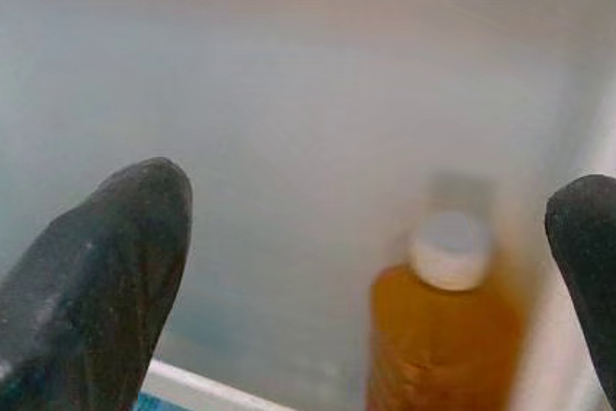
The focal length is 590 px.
(1) Planning a pinch grasp: is the white cap narrower than the 6.1 cm finger gap? True or false?
Solution: true
(2) Between the white cap at [451, 244] and the orange-filled bottle at [448, 321], how far is it? Reply in plain English.
Solution: The Euclidean distance from the orange-filled bottle at [448, 321] to the white cap at [451, 244] measures 3.0 cm.
